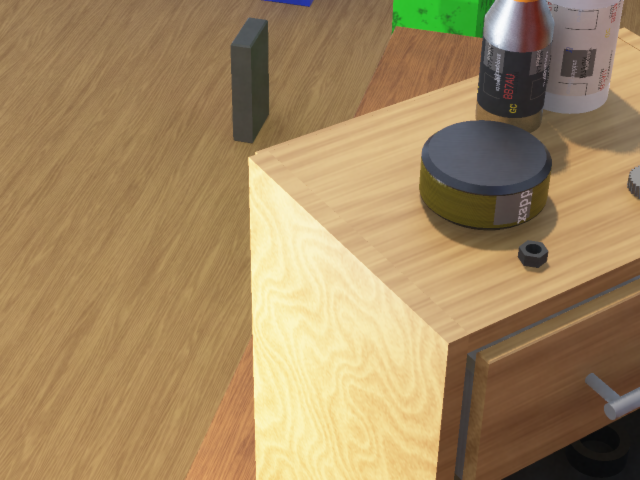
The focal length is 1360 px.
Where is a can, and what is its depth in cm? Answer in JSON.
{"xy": [485, 175], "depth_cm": 86.1}
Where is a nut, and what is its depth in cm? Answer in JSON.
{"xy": [533, 254], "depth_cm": 84.0}
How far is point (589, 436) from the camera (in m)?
1.086
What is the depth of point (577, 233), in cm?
87.2
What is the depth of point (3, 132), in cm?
339.4
